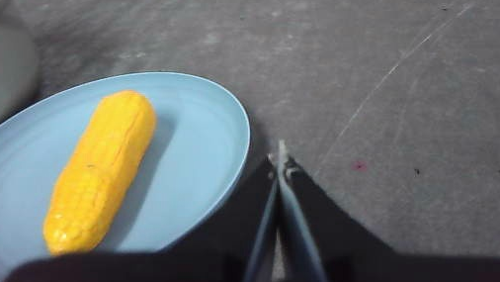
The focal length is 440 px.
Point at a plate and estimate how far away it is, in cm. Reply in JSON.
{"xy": [194, 160], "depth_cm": 31.3}
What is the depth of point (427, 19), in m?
0.466
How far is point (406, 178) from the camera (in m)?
0.285
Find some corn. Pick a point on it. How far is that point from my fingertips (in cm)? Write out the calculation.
Where the fingertips would meet: at (279, 166), depth ≈ 13.4 cm
Corn: at (95, 180), depth ≈ 25.8 cm
Ahead = object depth − fingertip depth = 25.8 − 13.4 = 12.4 cm
Right of the fingertips ≈ -10.6 cm
Down from the fingertips ≈ 3.2 cm
Distance = √(ahead² + right² + down²) = √(12.4² + (-10.6)² + 3.2²) = 16.6 cm
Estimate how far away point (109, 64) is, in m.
0.455
